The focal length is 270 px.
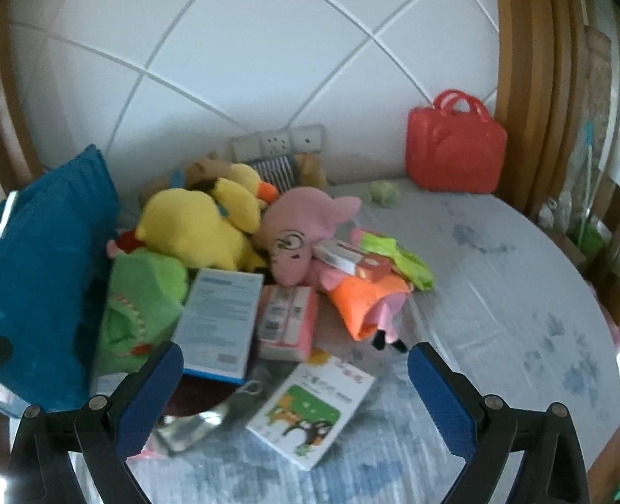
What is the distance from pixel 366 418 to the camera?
309 mm

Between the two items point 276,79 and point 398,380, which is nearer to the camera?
point 398,380

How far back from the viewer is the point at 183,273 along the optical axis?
1.159 ft

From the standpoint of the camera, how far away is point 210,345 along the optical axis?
12.07 inches

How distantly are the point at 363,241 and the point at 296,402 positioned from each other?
0.250m

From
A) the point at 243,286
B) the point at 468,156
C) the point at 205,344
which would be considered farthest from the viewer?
the point at 468,156

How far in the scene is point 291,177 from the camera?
24.47 inches

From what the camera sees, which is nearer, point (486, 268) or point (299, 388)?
point (299, 388)

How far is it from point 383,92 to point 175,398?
815 millimetres

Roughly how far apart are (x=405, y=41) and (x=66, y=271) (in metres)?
0.927

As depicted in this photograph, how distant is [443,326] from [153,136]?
2.627 ft

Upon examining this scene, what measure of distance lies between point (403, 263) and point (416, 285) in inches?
2.72

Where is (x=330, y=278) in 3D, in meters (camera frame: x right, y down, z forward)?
(0.031, 0.040, 0.414)

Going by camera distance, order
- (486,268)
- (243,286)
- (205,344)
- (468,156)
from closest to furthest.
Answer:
(205,344) → (243,286) → (486,268) → (468,156)

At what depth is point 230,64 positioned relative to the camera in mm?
538

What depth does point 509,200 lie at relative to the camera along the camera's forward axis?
0.800 m

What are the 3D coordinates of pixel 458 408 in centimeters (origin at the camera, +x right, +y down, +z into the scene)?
(4.7, 4.8, 6.6)

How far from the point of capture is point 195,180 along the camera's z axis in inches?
22.42

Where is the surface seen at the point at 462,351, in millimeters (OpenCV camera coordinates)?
(244, 154, 366)

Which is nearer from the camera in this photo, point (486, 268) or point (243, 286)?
point (243, 286)

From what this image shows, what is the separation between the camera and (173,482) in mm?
235

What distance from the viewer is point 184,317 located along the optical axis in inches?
12.97

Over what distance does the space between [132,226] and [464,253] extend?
0.848 m
